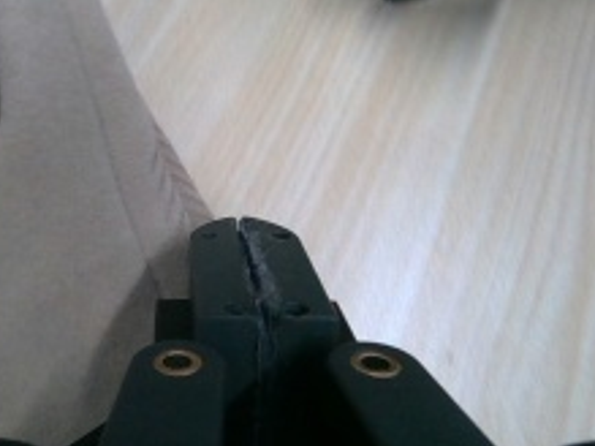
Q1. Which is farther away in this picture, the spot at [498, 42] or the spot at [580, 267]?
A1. the spot at [498, 42]

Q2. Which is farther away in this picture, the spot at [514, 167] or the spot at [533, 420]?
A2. the spot at [514, 167]

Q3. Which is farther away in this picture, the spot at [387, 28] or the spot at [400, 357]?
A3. the spot at [387, 28]

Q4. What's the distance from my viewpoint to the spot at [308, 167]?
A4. 145 mm, roughly.

